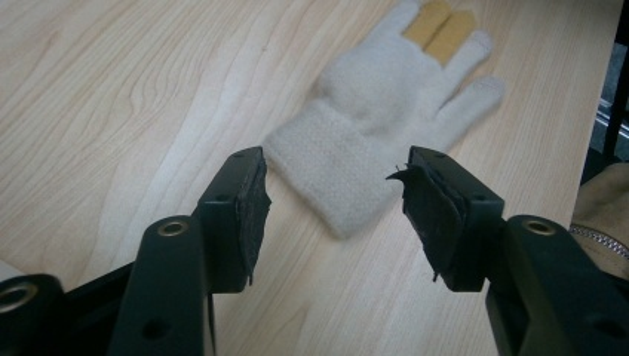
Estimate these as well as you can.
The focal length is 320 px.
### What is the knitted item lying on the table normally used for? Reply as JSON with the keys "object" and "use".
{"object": "glove", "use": "keeping a hand warm"}

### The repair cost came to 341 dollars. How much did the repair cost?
341 dollars

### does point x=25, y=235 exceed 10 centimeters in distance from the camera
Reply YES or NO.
YES.

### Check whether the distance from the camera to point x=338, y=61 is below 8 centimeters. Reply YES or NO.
NO.

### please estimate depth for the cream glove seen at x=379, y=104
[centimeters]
19.6

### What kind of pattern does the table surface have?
The table has a pale wood grain pattern.

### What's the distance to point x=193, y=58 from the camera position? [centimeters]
21.8

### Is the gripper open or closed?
The gripper is open, with a wide gap between its jaws.

